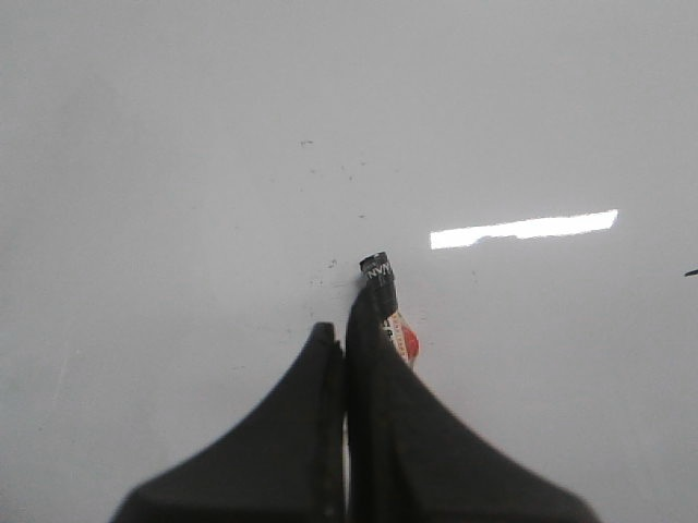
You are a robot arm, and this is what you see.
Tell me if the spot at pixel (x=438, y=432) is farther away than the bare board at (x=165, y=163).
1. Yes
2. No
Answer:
2. No
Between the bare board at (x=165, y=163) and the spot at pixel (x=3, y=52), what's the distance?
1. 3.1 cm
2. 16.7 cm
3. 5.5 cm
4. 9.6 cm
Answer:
2. 16.7 cm
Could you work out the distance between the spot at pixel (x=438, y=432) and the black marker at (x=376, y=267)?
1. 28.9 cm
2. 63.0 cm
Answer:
1. 28.9 cm
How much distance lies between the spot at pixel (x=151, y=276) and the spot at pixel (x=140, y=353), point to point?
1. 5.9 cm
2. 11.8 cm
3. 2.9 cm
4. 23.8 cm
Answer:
1. 5.9 cm
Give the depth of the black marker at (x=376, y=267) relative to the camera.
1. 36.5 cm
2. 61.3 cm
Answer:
1. 36.5 cm
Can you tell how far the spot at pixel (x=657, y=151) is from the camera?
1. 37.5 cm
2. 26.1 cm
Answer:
1. 37.5 cm
